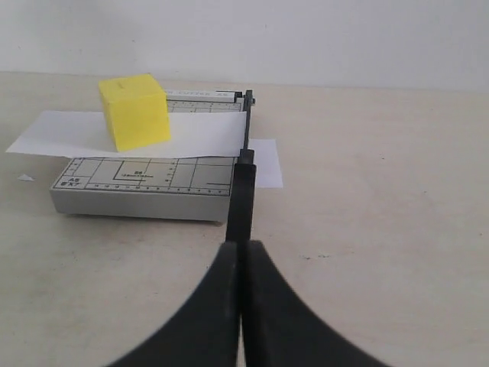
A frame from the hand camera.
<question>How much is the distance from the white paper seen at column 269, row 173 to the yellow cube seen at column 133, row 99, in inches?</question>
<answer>Close to 6.9 inches.</answer>
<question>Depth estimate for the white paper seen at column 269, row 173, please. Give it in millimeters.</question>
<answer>That's 452 millimeters.</answer>
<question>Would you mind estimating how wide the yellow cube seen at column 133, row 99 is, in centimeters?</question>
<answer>It's about 6.7 centimeters across.</answer>
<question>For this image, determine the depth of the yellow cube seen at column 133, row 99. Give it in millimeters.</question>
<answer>Its depth is about 394 millimeters.</answer>
